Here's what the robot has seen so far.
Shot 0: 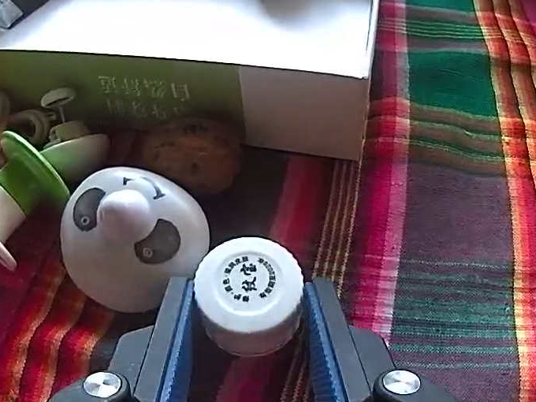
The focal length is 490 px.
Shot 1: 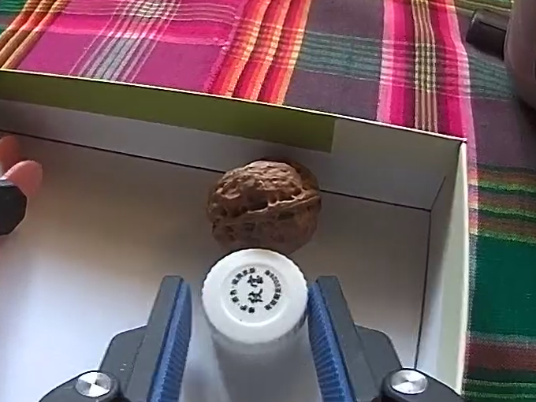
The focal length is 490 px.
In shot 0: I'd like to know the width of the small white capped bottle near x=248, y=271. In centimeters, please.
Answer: 2.5 centimeters
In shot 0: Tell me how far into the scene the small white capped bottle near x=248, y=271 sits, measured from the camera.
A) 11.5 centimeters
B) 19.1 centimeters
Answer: A
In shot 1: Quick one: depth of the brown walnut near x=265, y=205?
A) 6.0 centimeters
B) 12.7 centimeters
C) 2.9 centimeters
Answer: B
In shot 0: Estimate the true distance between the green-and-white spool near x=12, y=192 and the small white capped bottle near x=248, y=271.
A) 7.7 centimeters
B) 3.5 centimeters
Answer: A
